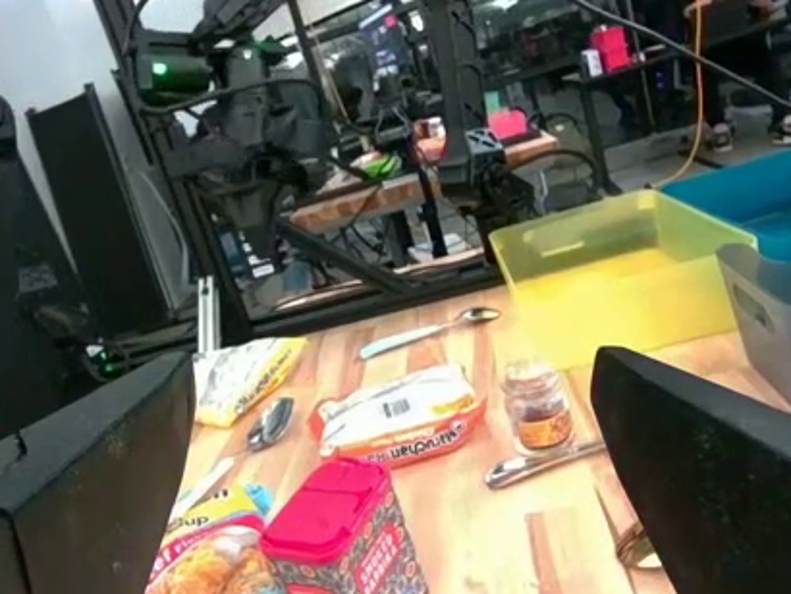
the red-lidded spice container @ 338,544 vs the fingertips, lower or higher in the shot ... lower
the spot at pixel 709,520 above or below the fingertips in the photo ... below
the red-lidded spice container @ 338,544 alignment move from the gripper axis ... 1.7 cm left, 15.3 cm down
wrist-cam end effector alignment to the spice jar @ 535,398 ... 10.9 cm right, 16.1 cm down
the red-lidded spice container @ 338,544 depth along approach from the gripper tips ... 12.3 cm
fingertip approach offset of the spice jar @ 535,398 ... 25.9 cm
